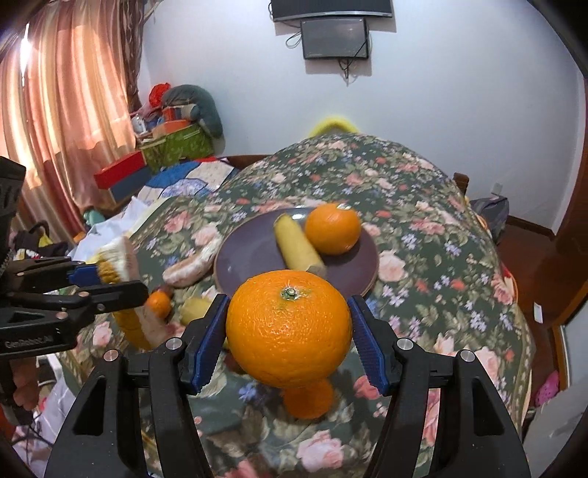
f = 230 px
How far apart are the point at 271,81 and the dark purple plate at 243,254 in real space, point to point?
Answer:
~1.466 metres
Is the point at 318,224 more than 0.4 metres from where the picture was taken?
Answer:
no
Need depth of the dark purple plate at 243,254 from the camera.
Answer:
~0.290 metres
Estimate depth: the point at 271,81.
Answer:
~1.247 metres
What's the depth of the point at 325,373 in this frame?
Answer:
~0.089 metres
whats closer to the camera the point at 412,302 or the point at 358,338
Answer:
the point at 358,338
